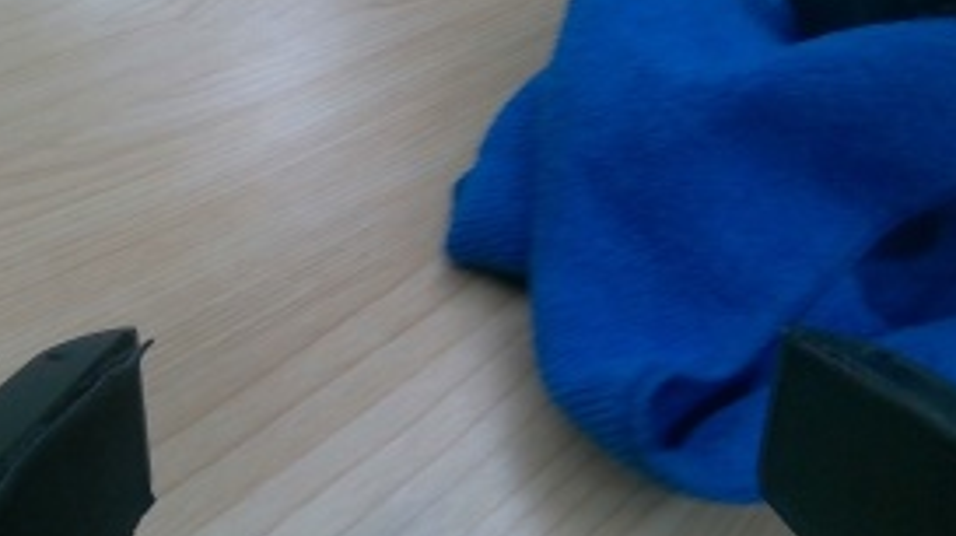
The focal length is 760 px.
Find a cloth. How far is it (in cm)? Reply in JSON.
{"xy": [751, 201], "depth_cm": 15.3}
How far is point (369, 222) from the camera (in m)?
0.20
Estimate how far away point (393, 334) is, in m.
0.18
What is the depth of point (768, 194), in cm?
15.2
